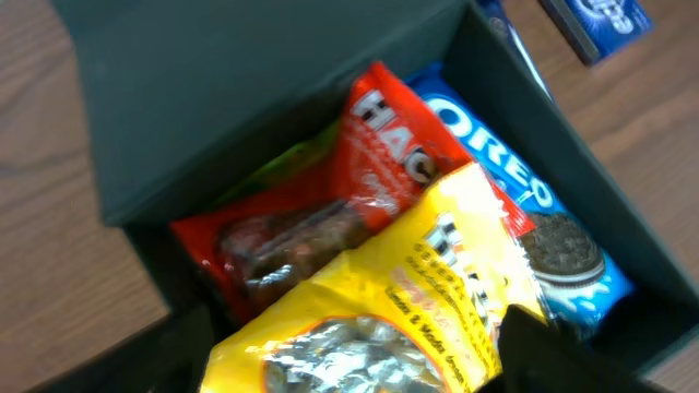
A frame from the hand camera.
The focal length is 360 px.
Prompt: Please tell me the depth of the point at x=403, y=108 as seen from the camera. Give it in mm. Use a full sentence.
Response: From where the picture was taken, the point at x=403, y=108 is about 169 mm away.

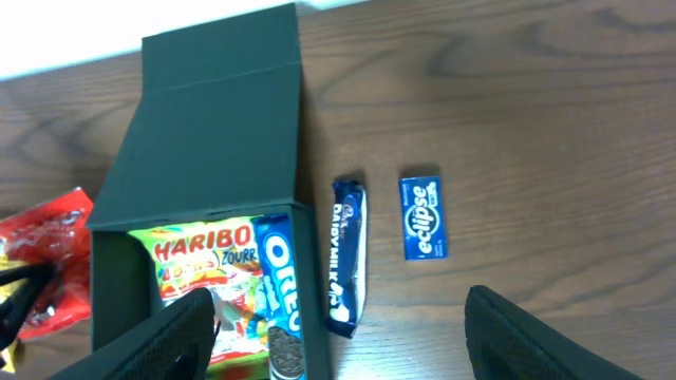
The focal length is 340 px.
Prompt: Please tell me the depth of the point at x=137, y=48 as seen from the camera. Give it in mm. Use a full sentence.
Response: From where the picture was taken, the point at x=137, y=48 is about 434 mm away.

